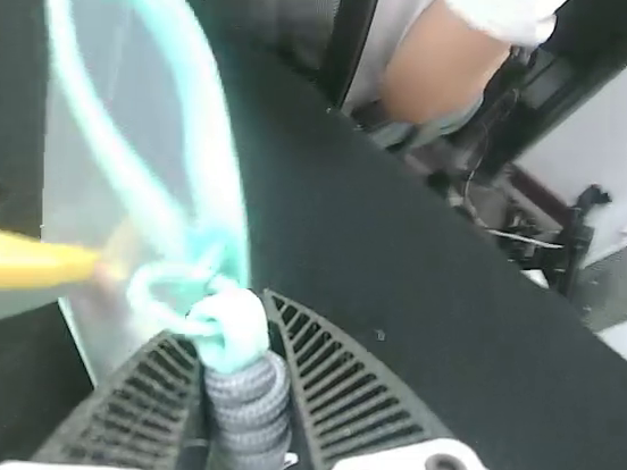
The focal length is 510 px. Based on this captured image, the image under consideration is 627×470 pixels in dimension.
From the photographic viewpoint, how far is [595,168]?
4.675 feet

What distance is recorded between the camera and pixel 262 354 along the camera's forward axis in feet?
0.357

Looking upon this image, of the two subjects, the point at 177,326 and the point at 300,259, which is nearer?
the point at 177,326

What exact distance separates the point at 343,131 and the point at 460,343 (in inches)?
8.73

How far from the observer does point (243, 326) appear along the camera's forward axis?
0.105m

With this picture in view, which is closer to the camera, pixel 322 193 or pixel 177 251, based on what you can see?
pixel 177 251

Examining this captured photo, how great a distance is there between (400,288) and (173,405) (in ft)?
1.137

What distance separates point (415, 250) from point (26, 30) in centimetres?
36.6

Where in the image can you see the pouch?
[124, 198]

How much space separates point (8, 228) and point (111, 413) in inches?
10.73

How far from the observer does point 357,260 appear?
1.387ft

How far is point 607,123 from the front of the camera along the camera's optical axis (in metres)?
1.392

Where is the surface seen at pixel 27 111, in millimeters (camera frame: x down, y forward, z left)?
(-88, 362, 205)

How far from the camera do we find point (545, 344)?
0.466m

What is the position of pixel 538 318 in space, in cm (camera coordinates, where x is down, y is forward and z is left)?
(7.5, 47.9, -20.3)

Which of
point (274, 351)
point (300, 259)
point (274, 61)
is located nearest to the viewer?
point (274, 351)

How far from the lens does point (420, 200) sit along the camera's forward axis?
496 millimetres

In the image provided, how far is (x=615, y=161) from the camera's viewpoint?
54.11 inches
